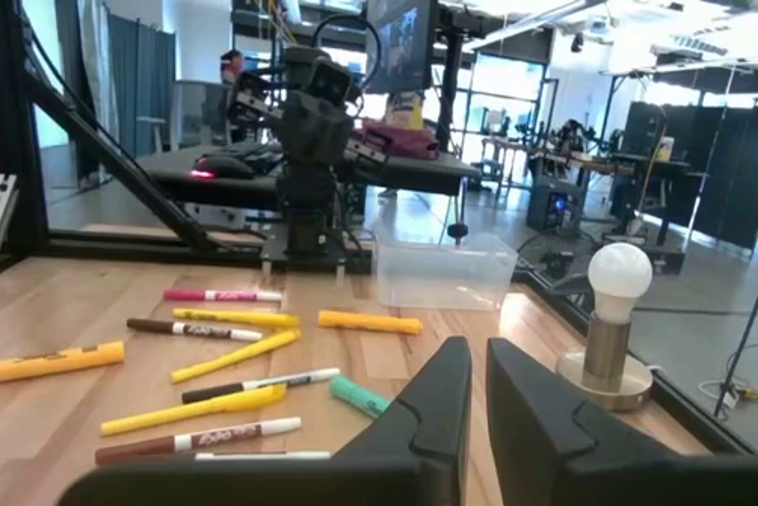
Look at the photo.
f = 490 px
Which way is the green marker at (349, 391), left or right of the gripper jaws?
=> left
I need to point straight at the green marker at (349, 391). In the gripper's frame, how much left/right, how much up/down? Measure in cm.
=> 8.5 centimeters to the left; 19.1 centimeters down
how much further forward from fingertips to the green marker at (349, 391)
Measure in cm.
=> 26.8 centimeters
